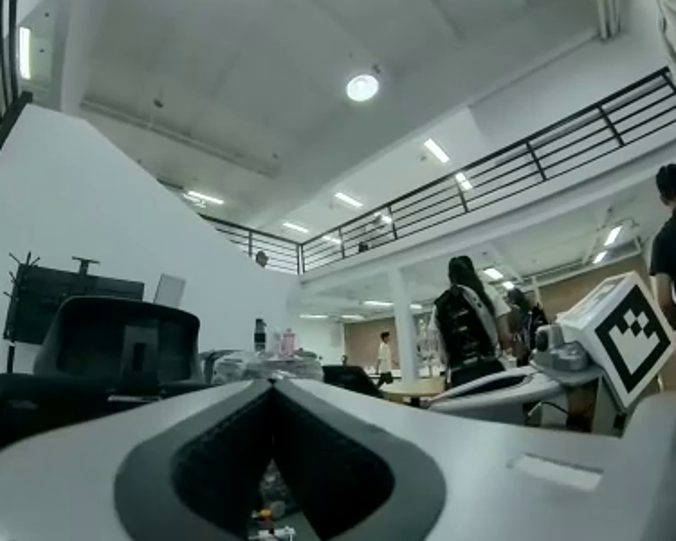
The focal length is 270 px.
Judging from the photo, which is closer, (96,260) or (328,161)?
(96,260)

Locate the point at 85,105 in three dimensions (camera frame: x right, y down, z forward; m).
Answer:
(-5.143, -3.482, 3.503)

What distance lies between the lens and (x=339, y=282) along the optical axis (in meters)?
5.512

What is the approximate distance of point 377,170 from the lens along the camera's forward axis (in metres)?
6.892

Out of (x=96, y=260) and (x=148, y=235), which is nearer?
(x=96, y=260)

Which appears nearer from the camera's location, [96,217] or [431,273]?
[96,217]

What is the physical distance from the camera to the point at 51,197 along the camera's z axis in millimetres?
1668

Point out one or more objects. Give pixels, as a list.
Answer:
- chair (100, 363)

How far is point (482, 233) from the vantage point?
391.8 centimetres

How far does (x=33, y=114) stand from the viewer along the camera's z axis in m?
1.494

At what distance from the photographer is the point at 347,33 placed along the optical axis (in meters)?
3.886

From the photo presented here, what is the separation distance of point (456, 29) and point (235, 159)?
577.1cm

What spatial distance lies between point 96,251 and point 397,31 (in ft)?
19.031

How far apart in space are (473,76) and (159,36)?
569.3 cm

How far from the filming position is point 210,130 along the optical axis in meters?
5.400

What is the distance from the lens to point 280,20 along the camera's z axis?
3479 mm

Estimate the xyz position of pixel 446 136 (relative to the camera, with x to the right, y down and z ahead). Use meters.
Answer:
(2.633, -3.040, 5.936)

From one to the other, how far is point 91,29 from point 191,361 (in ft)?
18.111
